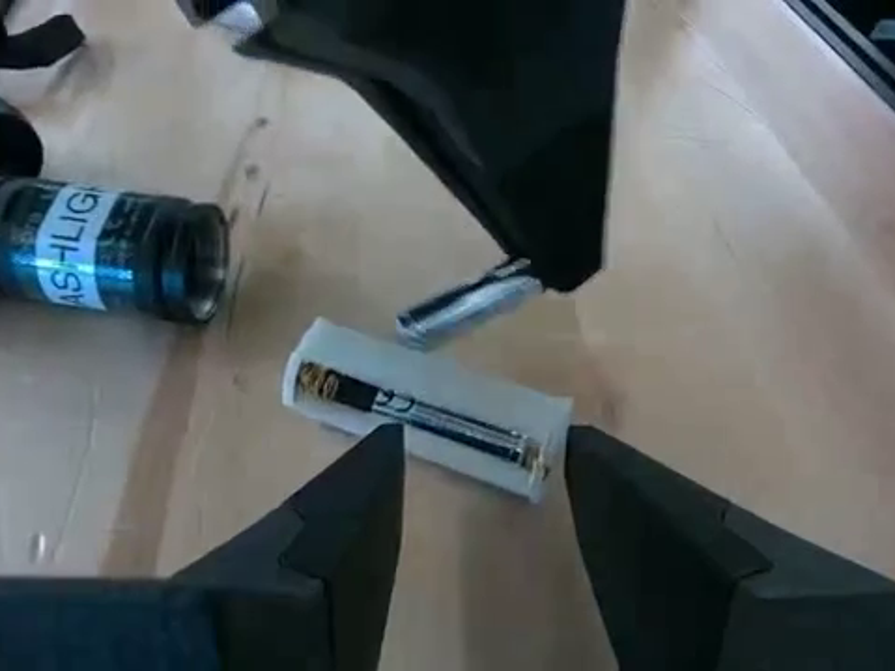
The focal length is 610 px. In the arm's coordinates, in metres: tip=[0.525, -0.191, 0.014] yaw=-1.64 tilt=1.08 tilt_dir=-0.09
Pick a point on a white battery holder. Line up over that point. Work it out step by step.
White battery holder: at (421, 415)
Going straight down, the gripper lands at: (486, 446)
Error right in the image ~ -0.011 m
Error up in the image ~ 0.004 m
Image right, in the arm's axes = (cos(yaw), sin(yaw)) = (cos(-1.64), sin(-1.64)) = (-0.069, -0.998)
Image up, in the arm's axes = (-sin(yaw), cos(yaw)) = (0.998, -0.069)
Move = error right * image right + error up * image up = -0.011 * (-0.069, -0.998) + 0.004 * (0.998, -0.069) = (0.005, 0.011) m
New position = tip + move = (0.525, -0.191) + (0.005, 0.011) = (0.530, -0.180) m
Distance to move = sqrt(0.005**2 + 0.011**2) = 0.012 m
Lined up already (within 0.02 m)? 0.012 < 0.02, so yes
